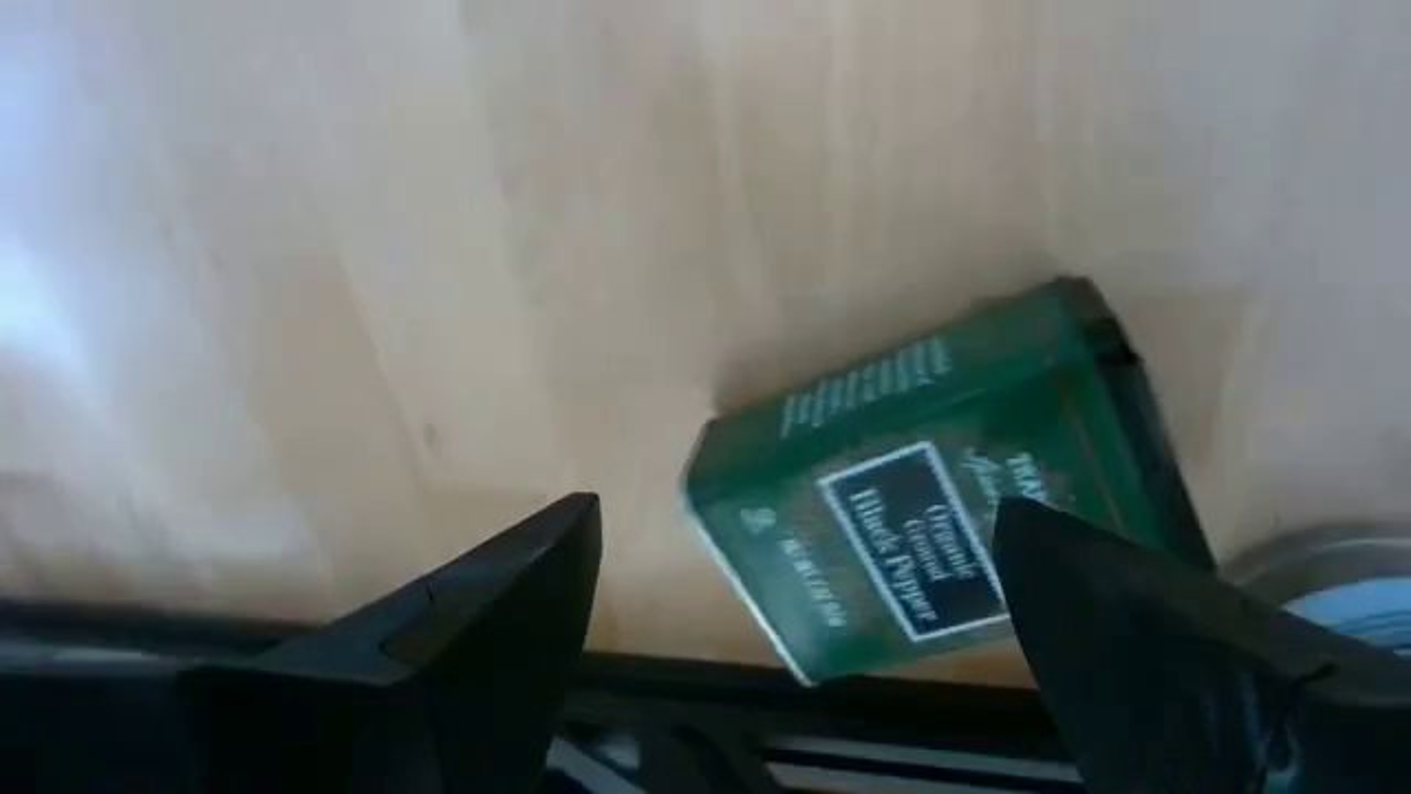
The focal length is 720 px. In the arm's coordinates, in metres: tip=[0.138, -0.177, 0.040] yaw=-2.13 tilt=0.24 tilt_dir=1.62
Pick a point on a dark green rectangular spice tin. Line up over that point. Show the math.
Dark green rectangular spice tin: at (938, 497)
Spot straight below the gripper: (791, 458)
Offset right in the image ≈ 0.025 m
Offset up in the image ≈ -0.002 m
Image right, in the arm's axes = (cos(yaw), sin(yaw)) = (cos(-2.13), sin(-2.13)) = (-0.531, -0.848)
Image up, in the arm's axes = (-sin(yaw), cos(yaw)) = (0.848, -0.531)
Move = offset right × image right + offset up × image up = 0.025 × (-0.531, -0.848) + (-0.002) × (0.848, -0.531) = (-0.015, -0.020) m
New position = tip + move = (0.138, -0.177) + (-0.015, -0.020) = (0.123, -0.197) m
Length of the move = √((-0.015)² + (-0.020)²) = 0.025 m
Lined up before moving (within 0.02 m)? 0.025 ≥ 0.02, so no
